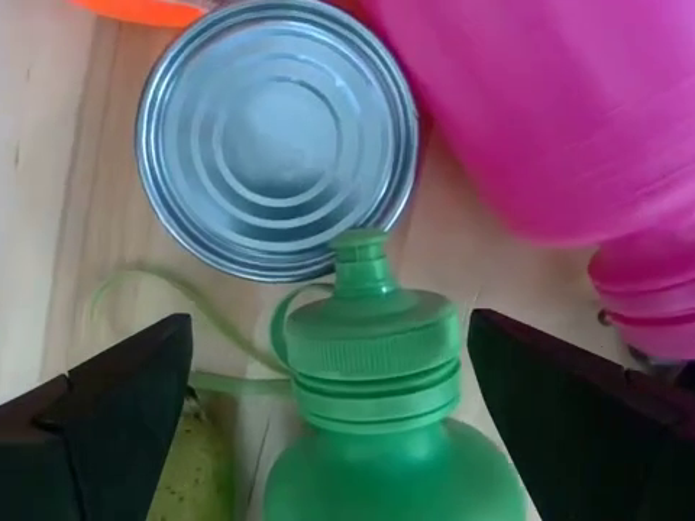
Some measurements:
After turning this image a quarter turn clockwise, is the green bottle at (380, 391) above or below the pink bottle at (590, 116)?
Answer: Above.
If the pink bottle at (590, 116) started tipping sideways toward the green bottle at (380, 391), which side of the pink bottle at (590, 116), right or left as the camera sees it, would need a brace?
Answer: Left.
